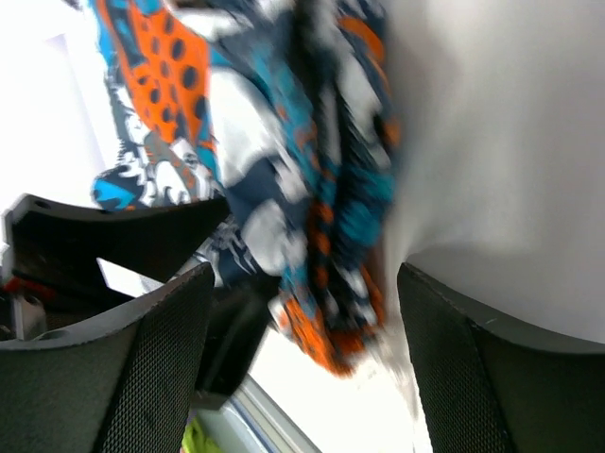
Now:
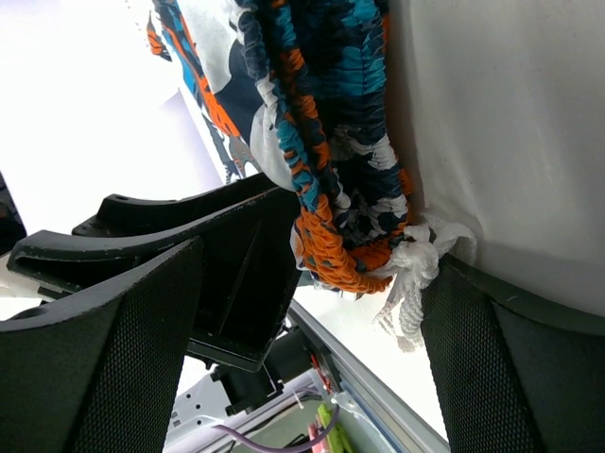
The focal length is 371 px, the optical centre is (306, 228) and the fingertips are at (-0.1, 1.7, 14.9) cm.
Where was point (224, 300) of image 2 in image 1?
[209, 363]
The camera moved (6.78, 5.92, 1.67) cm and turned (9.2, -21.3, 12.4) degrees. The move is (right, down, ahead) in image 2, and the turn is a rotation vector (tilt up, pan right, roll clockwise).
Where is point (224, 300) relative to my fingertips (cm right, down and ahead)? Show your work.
Same point in image 1: (209, 363)
Lens distortion: small
With the camera's turn undone = (209, 363) rotated by (-9.2, 21.3, -12.4) degrees = (387, 437)
Disparity in x = 387 - 224 = 163 px
Pixels from centre = 387 - 306 = 81 px
Depth = (focal length × move right - pixels from centre × move ahead) / disparity = (371 × 6.78 - 81 × 1.67) / 163 = (2515.38 - 135.27) / 163 = 2380.11 / 163 = 14.6 cm
Right of the camera = (x - centre x) × depth / focal length = (224 - 306) × 14.6 / 371 = -3.2 cm
Down from the camera = (y - centre y) × depth / focal length = (300 - 228) × 14.6 / 371 = 2.8 cm
Offset = (right, down, depth) - fingertips = (-3.2, 2.8, 14.6) - (-0.1, 1.7, 14.9) = (-3.1, 1.1, -0.3) cm
Between the fingers? maybe
